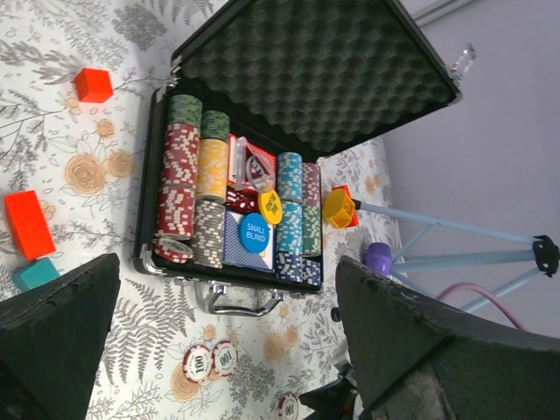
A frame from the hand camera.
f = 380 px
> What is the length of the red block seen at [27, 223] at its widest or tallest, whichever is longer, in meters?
0.053 meters
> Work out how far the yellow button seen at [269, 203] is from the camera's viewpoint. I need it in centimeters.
49.0 centimeters
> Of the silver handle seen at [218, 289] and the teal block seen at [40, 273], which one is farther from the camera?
The silver handle
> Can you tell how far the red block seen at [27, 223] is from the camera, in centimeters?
30.3 centimeters
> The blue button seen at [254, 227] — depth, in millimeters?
465 millimeters
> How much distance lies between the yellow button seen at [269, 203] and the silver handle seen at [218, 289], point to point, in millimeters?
139 millimeters
